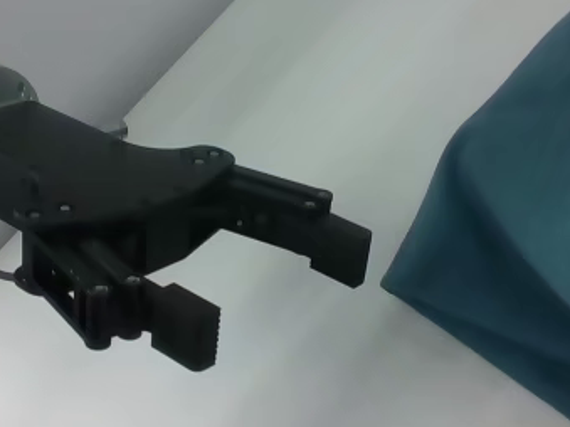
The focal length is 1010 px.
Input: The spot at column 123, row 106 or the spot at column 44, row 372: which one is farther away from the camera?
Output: the spot at column 123, row 106
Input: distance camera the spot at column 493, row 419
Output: around 360 millimeters
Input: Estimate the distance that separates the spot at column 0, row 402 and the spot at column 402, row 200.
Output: around 296 millimeters
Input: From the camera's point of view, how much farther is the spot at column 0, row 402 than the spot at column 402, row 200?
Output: around 141 millimeters
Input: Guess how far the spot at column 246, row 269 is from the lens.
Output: around 533 millimeters
